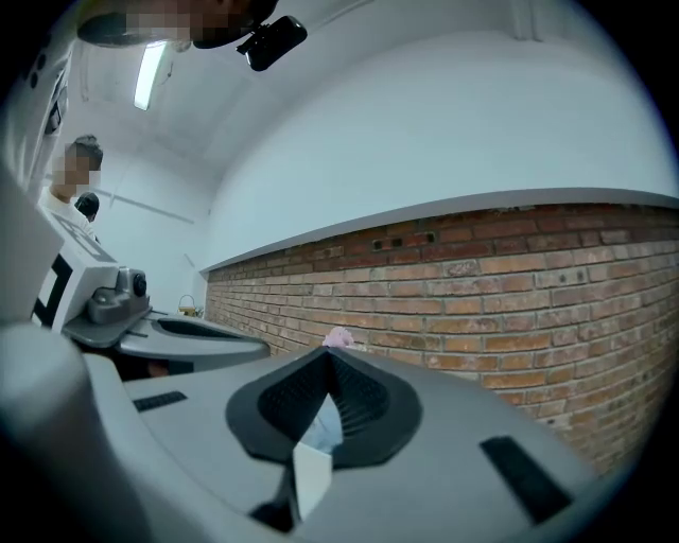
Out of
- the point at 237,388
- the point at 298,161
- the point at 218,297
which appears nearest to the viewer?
the point at 237,388

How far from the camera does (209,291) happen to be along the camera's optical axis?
1746mm

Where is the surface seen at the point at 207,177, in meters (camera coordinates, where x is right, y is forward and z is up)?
(-2.004, 1.930, 1.490)

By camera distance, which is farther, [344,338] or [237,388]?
[344,338]

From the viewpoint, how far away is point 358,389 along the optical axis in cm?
7.5

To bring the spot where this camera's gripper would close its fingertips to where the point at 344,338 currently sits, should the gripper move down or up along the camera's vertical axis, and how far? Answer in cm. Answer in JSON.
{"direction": "down", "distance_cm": 14.9}

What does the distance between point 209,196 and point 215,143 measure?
2.607 feet

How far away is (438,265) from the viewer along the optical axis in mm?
459

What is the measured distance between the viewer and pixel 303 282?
78.0cm

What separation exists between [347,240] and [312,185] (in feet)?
0.99

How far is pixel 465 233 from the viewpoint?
1.386 ft

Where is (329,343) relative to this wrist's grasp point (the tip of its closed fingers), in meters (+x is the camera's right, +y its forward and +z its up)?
(-0.006, 0.339, -0.157)

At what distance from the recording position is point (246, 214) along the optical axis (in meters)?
1.04

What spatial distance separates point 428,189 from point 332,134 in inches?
24.39

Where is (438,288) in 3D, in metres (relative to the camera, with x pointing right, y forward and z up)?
(0.328, 0.448, -0.055)

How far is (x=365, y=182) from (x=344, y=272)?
13.82 inches

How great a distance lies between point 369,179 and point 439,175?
8.96 inches

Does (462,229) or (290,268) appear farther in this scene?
(290,268)

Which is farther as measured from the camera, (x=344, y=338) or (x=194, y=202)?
(x=194, y=202)

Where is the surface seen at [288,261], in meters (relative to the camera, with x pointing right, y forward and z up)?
(-0.258, 0.880, 0.057)

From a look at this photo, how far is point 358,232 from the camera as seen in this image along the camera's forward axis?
653mm

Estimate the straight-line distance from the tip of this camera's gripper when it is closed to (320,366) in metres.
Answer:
0.01

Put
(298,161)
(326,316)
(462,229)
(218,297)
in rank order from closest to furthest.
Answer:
(462,229) → (326,316) → (298,161) → (218,297)

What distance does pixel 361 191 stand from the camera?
514mm

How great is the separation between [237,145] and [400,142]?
2.33m

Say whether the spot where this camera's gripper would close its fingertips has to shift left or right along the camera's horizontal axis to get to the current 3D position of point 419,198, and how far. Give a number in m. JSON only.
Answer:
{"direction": "right", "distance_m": 0.248}

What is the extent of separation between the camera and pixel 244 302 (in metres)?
1.10
